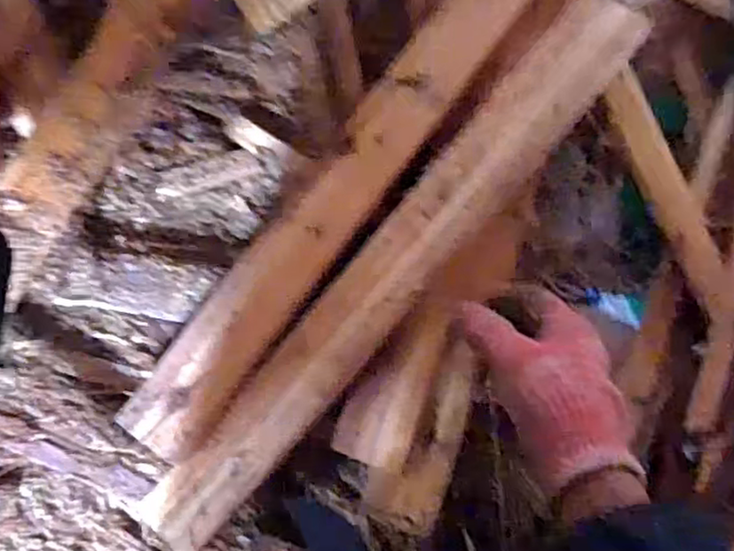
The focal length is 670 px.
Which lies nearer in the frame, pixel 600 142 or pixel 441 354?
pixel 441 354

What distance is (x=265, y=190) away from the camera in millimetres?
516

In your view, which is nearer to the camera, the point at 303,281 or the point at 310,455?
the point at 303,281

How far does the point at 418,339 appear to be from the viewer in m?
0.466

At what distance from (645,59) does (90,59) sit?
1.485 feet

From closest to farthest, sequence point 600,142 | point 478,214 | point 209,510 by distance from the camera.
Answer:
point 209,510
point 478,214
point 600,142

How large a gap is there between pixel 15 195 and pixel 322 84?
0.243 m

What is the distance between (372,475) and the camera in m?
0.453

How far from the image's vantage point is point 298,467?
1.705 ft

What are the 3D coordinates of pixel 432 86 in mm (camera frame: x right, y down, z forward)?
(48, -140, 505)

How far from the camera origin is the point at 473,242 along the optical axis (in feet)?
1.575

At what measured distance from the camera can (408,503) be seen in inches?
17.80

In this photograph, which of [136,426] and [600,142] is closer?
[136,426]

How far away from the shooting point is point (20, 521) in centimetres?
47.7

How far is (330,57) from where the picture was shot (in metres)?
0.533

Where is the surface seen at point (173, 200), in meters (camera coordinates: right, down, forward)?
(-0.149, -0.057, 0.500)

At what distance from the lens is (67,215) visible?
452mm

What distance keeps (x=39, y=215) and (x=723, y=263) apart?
19.12 inches

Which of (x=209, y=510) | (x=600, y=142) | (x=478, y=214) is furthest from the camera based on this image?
(x=600, y=142)

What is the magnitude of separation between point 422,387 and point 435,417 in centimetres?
2.3

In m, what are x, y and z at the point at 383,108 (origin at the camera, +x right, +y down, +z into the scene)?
(0.011, -0.123, 0.501)

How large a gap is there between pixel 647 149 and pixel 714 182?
0.064 meters

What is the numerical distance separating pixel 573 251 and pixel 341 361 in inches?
9.64
